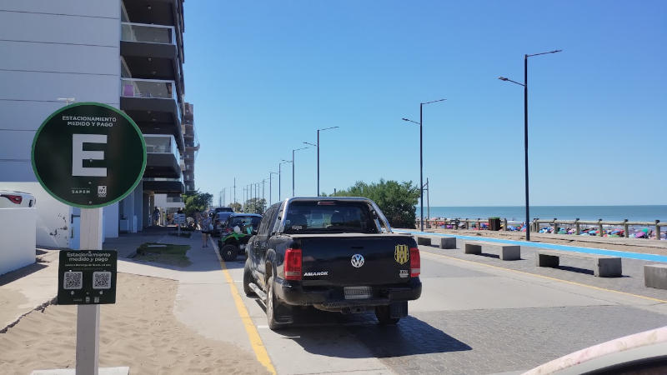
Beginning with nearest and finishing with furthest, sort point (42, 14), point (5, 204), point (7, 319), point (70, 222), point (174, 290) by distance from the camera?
point (7, 319) → point (174, 290) → point (5, 204) → point (70, 222) → point (42, 14)

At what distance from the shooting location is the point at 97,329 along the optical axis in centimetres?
404

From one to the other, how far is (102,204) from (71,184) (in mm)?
267

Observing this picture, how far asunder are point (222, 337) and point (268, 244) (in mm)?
1621

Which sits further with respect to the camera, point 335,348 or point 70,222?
point 70,222

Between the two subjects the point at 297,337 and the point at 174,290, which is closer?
the point at 297,337

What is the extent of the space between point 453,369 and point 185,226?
41.3 meters

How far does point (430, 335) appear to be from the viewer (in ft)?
24.7

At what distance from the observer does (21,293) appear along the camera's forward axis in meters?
9.23

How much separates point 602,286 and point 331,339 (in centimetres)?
767

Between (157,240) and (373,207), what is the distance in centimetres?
2298

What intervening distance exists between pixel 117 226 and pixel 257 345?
88.7 ft

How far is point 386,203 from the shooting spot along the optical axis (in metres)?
53.2

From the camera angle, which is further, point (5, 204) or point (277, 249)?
point (5, 204)

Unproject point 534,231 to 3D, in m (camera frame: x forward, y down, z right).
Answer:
(44.09, 3.66, 16.76)

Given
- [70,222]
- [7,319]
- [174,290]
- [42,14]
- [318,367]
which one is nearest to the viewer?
[318,367]

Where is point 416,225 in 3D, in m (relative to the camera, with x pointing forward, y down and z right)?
(57.78, 4.15, 9.08)

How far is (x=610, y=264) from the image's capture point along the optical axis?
1339 cm

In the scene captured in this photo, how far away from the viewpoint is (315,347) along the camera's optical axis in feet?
23.0

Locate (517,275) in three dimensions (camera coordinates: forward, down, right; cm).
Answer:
(1416, 236, 493)

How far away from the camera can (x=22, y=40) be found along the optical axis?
32188 millimetres

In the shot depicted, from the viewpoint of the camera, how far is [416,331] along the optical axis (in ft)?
25.8

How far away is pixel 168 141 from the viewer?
35.1m
